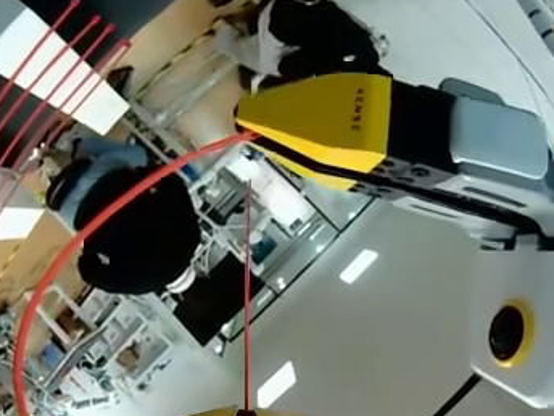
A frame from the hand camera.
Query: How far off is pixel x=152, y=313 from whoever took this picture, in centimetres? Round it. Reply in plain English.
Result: The camera is separated from pixel x=152, y=313 by 460 centimetres.
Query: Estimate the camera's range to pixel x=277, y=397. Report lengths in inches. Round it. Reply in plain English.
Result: Pixel x=277, y=397 appears at a camera distance of 130 inches.
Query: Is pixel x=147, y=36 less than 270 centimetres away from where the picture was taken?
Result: yes
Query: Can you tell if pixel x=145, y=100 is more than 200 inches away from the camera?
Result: no
